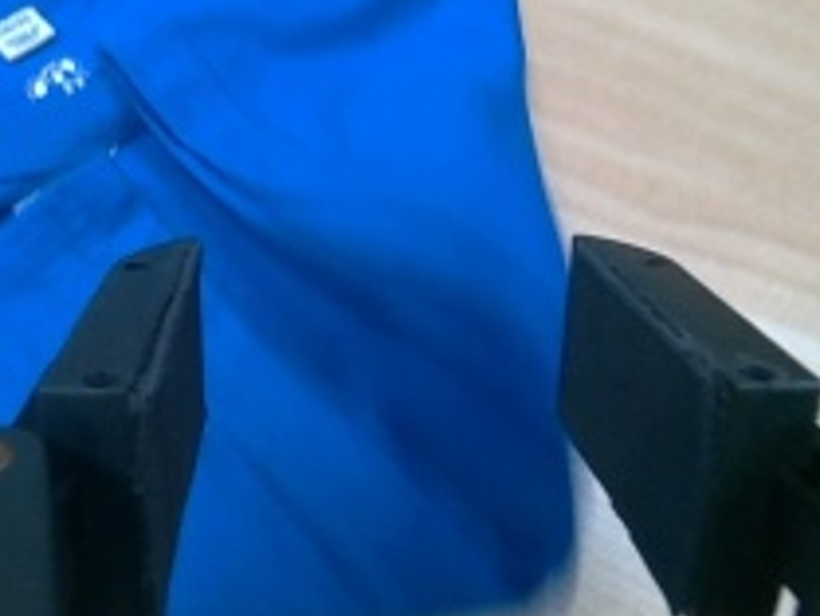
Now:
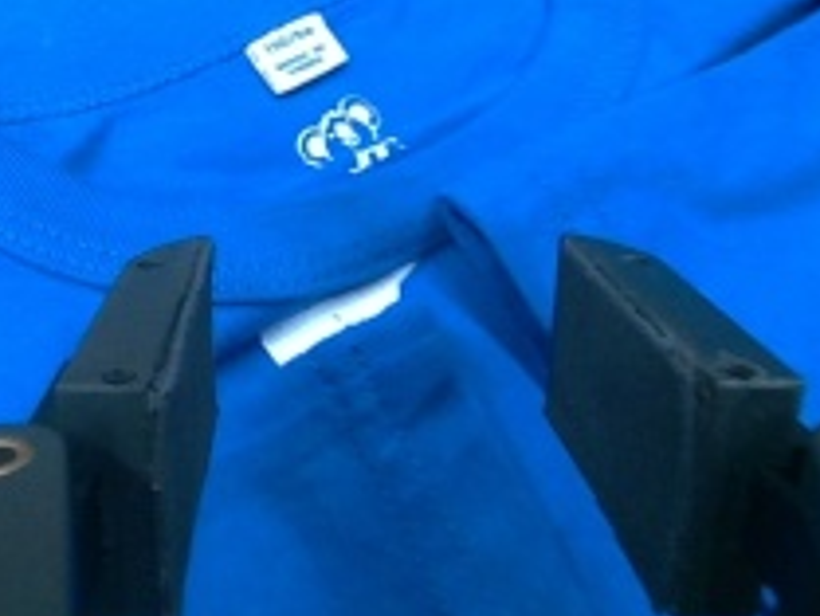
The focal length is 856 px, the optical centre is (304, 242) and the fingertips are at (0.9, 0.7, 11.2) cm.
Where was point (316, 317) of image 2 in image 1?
[48, 186]
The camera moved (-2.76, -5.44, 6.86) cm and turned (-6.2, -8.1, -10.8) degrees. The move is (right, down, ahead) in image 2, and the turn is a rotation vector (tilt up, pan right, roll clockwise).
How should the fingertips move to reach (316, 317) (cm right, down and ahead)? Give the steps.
In image 1: (48, 186)
Lens distortion: small
Corrected for the turn = (48, 186) rotated by (6.2, 8.1, 10.8) degrees = (195, 60)
Disparity in y = 60 - 317 = -257 px
Pixels from centre = 60 - 242 = -182 px
Depth = (focal length * move down - pixels from centre * move ahead) / disparity = (856 * (-5.44) - (-182) * 6.86) / (-257) = (-4656.64 - (-1248.52)) / (-257) = -3408.12 / (-257) = 13.3 cm
Right of the camera = (x - centre x) * depth / focal length = (316 - 304) * 13.3 / 856 = 0.2 cm
Down from the camera = (y - centre y) * depth / focal length = (317 - 242) * 13.3 / 856 = 1.2 cm
Offset = (right, down, depth) - fingertips = (0.2, 1.2, 13.3) - (0.9, 0.7, 11.2) = (-0.7, 0.5, 2.1) cm
Between the fingers? no
